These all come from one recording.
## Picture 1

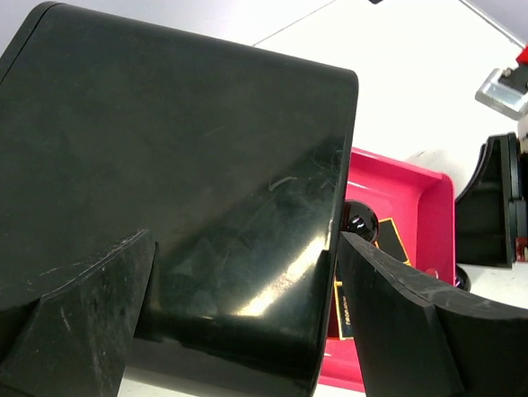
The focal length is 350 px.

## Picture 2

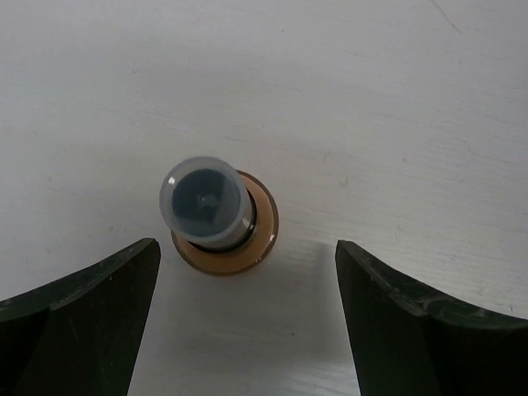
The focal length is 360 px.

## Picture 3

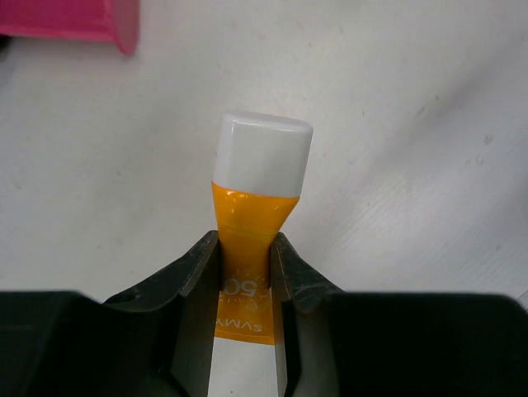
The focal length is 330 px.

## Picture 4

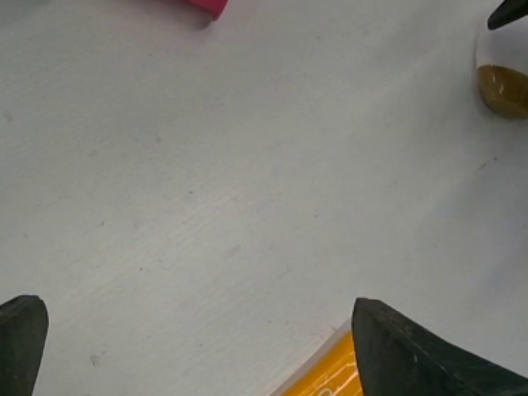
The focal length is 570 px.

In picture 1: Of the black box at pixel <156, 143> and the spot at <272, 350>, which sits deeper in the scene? the black box at pixel <156, 143>
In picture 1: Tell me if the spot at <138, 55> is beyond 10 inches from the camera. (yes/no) no
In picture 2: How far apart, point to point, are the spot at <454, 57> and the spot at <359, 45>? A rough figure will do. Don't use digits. two inches
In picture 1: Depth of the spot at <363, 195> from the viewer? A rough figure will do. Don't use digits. twelve inches
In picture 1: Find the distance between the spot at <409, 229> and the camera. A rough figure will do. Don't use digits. twelve inches
